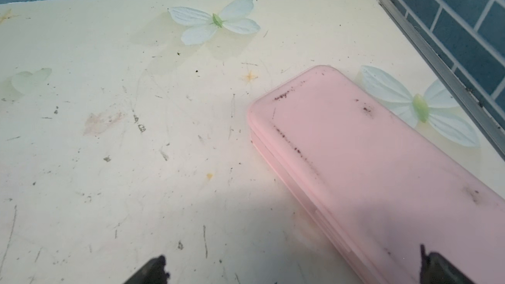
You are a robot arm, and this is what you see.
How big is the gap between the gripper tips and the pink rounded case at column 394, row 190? 8.4 cm.
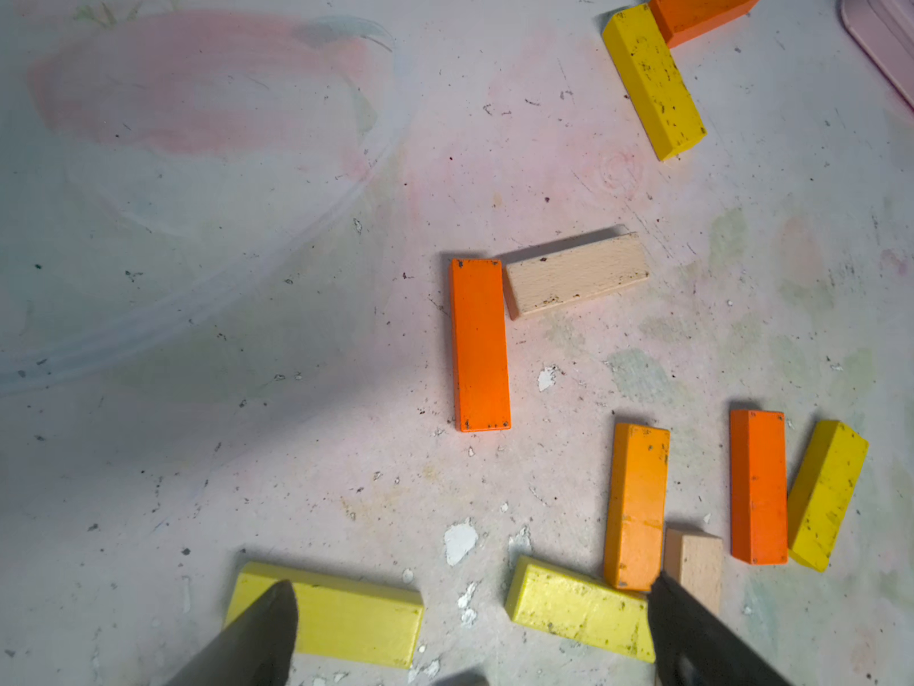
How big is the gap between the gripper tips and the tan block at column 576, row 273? 17.2 cm.
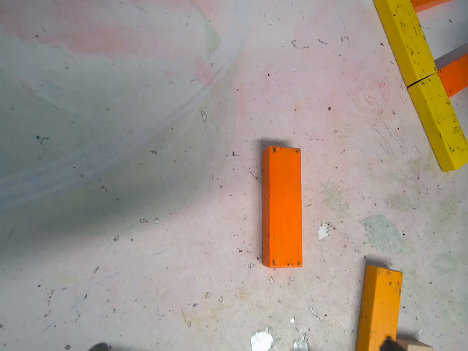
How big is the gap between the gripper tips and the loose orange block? 12.6 cm.
